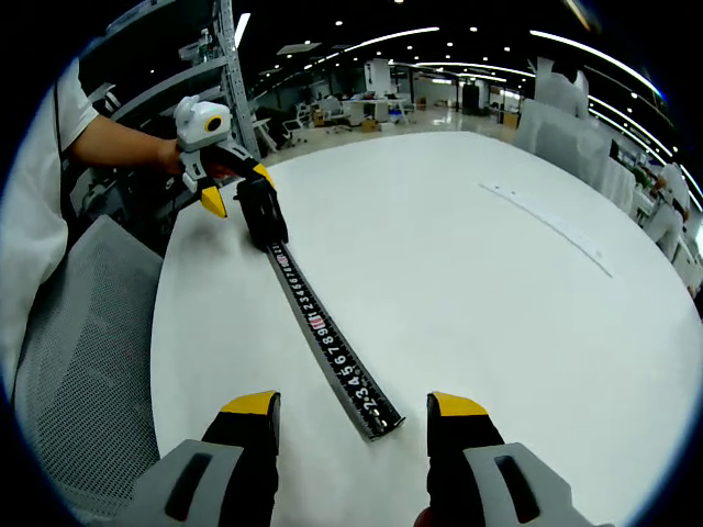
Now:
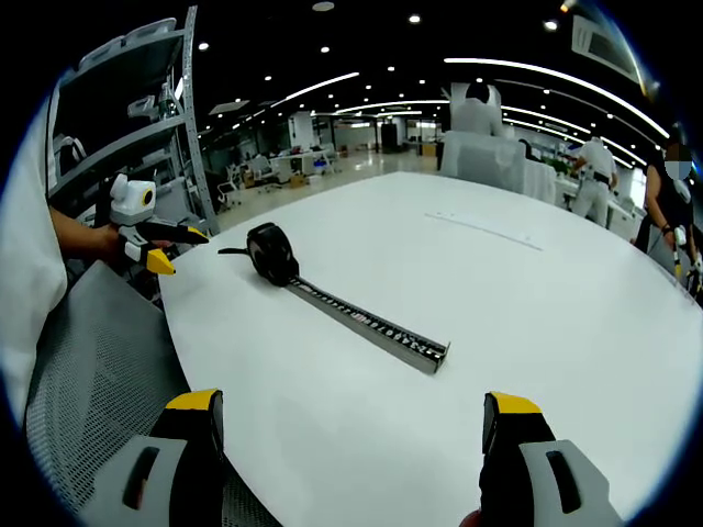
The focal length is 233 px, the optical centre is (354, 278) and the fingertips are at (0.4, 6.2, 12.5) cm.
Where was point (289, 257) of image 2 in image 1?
[276, 216]
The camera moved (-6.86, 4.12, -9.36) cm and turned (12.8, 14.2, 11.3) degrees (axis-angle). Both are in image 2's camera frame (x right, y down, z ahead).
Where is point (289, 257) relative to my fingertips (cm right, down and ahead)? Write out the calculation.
In image 1: (276, 216)
Lens distortion: small
With the camera's turn undone = (276, 216) rotated by (-12.8, -14.2, -11.3) degrees = (201, 289)
Shift in x = 201 − 289 = -88 px
Pixels from centre = 201 − 354 = -153 px
Depth = (focal length × move right − pixels from centre × move ahead) ÷ shift = (233 × (-6.86) − (-153) × (-9.36)) ÷ (-88) = (-1598.38 − 1432.08) ÷ (-88) = -3030.46 ÷ (-88) = 34.4 cm
Right of the camera ≈ -9.9 cm
Down from the camera ≈ -3.2 cm
From the fingertips = (right, down, depth) − fingertips = (-9.9, -3.2, 34.4) − (0.4, 6.2, 12.5) = (-10.3, -9.4, 21.9) cm
Is that point where the fingertips would close? no
